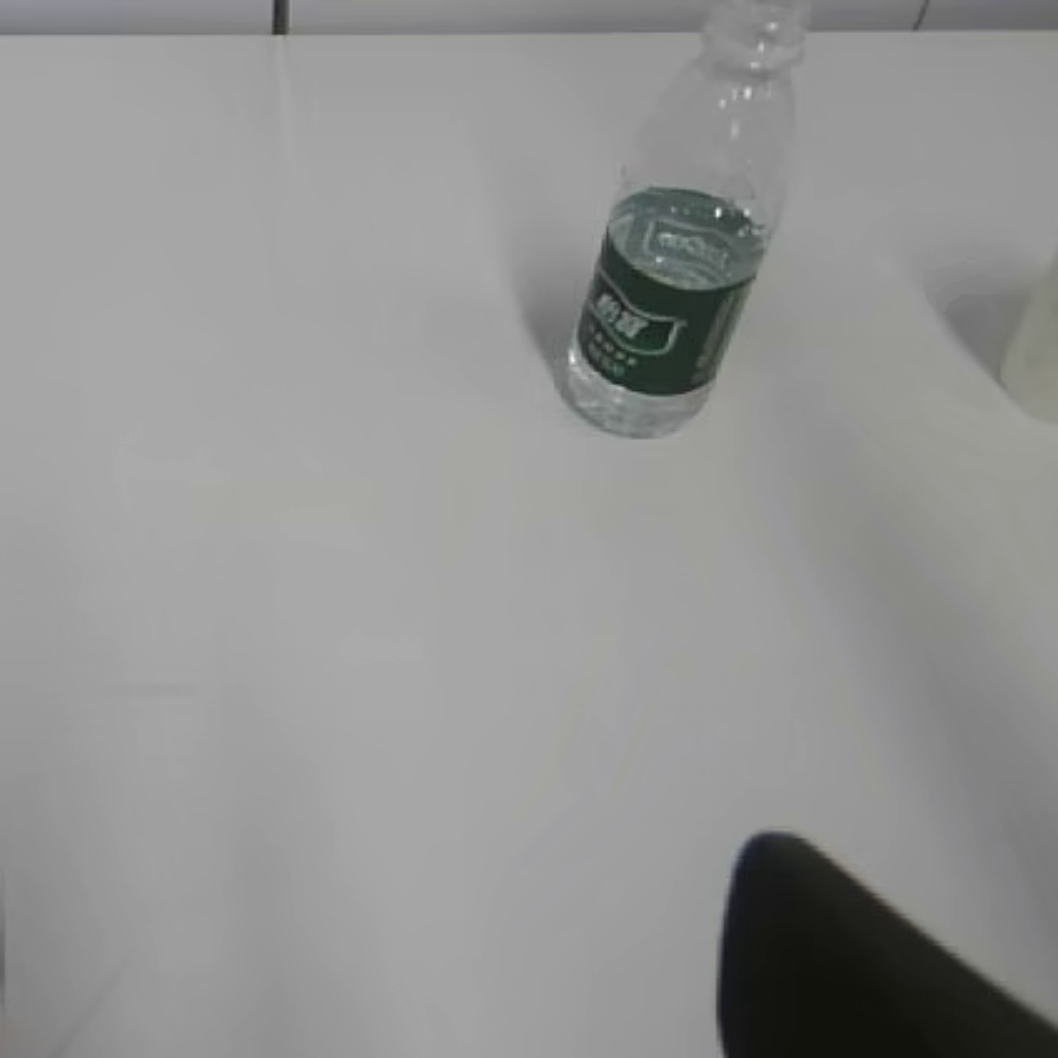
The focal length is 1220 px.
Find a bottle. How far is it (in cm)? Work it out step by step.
Pixel: (697, 205)
Edges: (622, 190), (770, 235)
Apparent size = √((770 - 622)² + (235 - 190)²) = 155 px
Physical size ≈ 5.4 cm
Depth = focal length × physical size / apparent size = 1220 × 5.4 / 155 = 42.5 cm
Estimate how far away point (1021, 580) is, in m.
0.470
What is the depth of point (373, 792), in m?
0.392
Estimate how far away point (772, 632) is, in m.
0.445
